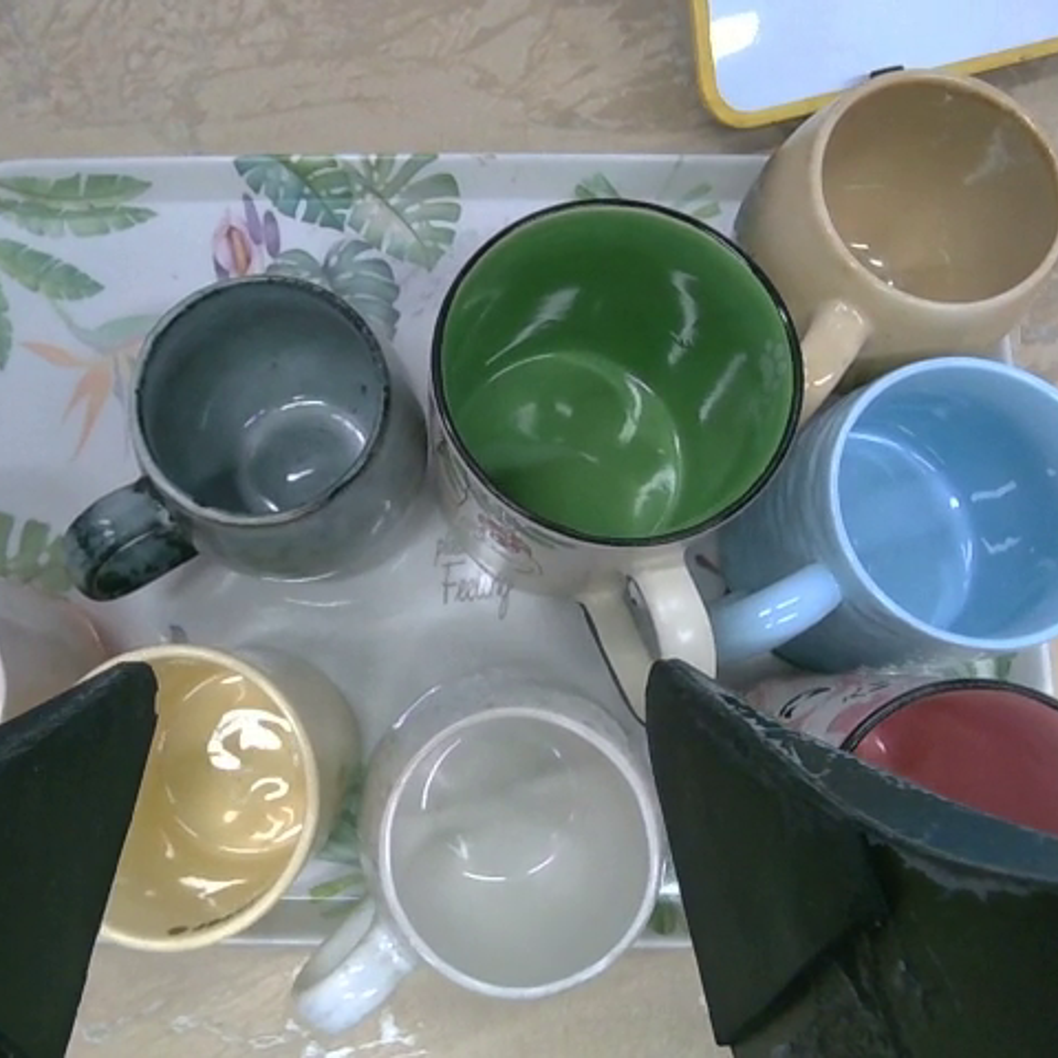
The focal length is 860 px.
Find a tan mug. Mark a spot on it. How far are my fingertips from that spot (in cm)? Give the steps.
Where the fingertips would meet: at (397, 681), depth: about 14.8 cm
Tan mug: at (907, 219), depth: about 31.9 cm
Ahead = object depth - fingertip depth = 31.9 - 14.8 = 17.1 cm
Right of the fingertips: about 18.2 cm
Down from the fingertips: about -14.4 cm
Straight-line distance = sqrt(ahead^2 + right^2 + down^2) = sqrt(17.1^2 + 18.2^2 + (-14.4)^2) = 28.8 cm
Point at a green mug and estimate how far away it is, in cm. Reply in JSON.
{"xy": [618, 358], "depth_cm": 31.7}
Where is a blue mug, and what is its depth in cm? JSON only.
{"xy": [942, 516], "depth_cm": 32.8}
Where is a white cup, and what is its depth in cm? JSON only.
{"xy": [510, 810], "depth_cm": 31.6}
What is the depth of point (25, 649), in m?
0.26
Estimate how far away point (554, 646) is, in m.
0.33
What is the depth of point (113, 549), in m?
0.26
